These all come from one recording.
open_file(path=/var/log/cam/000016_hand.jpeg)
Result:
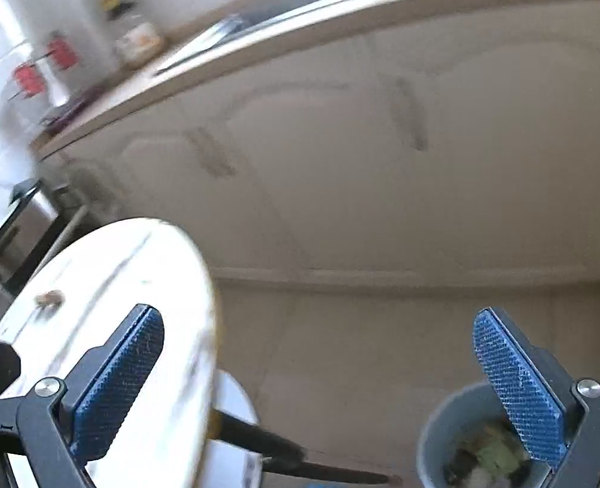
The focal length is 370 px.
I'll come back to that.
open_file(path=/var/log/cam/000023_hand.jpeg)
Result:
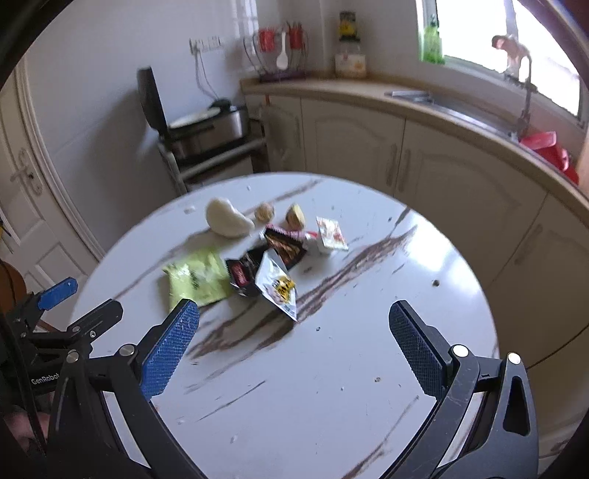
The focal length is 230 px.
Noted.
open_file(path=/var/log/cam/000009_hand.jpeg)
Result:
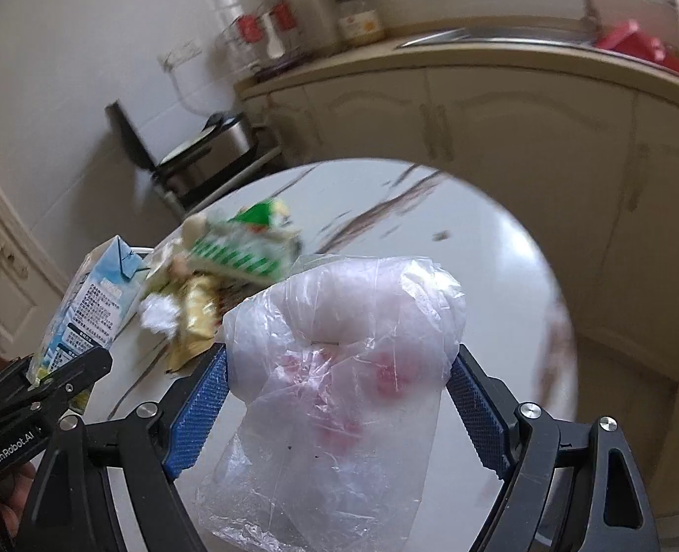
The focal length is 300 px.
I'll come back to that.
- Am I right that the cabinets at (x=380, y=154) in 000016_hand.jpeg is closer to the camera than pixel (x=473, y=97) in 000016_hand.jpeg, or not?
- No.
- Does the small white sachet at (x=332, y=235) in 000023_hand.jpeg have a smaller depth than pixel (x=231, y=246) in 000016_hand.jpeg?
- Yes.
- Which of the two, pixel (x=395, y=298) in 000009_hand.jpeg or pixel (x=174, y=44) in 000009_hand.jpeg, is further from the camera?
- Pixel (x=174, y=44) in 000009_hand.jpeg.
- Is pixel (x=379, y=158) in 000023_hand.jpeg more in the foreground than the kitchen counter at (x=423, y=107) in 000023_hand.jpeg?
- No.
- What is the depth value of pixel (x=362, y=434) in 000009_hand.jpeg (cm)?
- Roughly 9.6 cm.
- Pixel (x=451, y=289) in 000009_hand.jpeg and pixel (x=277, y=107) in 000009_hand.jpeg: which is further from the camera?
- Pixel (x=277, y=107) in 000009_hand.jpeg.
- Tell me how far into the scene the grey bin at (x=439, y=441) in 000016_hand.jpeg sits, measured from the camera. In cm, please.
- Roughly 60.6 cm.
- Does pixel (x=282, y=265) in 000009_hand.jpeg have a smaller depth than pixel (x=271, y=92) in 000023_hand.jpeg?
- Yes.
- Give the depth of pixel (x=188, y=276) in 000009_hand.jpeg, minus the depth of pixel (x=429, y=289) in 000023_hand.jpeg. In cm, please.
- 10.0 cm.
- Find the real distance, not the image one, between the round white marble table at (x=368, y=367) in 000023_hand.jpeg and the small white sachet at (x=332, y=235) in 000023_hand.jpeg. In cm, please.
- Roughly 14.7 cm.
